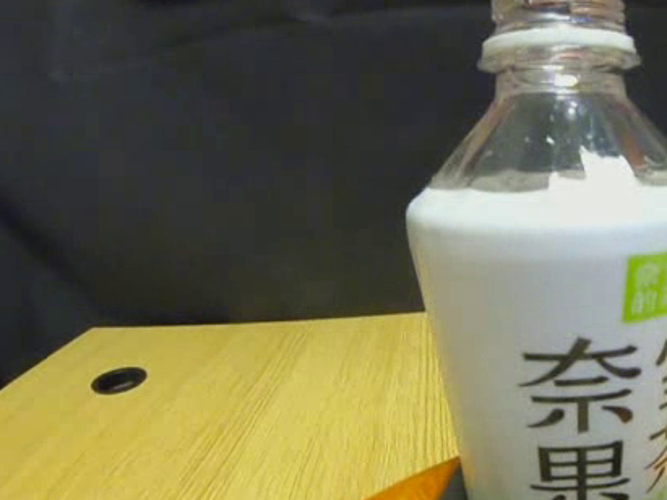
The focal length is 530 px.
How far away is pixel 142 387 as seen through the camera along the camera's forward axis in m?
0.42

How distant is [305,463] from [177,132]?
386 mm

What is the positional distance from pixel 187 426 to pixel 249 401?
5.4 centimetres

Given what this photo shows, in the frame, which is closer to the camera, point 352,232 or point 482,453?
point 482,453

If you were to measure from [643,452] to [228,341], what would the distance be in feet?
1.51

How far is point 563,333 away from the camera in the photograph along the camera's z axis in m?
0.07

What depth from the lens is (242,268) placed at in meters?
0.54

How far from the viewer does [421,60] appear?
1.447 feet

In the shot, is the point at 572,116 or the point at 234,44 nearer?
the point at 572,116

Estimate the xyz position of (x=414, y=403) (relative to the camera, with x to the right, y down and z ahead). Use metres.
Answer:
(0.049, 0.115, 0.332)

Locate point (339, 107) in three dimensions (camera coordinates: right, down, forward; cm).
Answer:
(-0.1, -14.7, 47.3)

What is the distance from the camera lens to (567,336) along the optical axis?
0.07 m

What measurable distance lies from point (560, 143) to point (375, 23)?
42.3 cm

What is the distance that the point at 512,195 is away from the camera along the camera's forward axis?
0.245 ft

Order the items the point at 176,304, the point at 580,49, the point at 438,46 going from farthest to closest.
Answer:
the point at 176,304 > the point at 438,46 > the point at 580,49

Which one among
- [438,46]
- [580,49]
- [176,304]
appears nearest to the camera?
[580,49]

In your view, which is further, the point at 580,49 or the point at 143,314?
the point at 143,314

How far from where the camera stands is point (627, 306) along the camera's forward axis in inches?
2.65

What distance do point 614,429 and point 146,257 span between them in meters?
0.56

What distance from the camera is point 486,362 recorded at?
8.3cm

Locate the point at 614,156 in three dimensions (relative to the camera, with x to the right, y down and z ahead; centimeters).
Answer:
(4.3, -1.7, 7.1)

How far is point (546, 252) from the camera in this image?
69 mm

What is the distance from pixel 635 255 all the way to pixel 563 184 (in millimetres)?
16
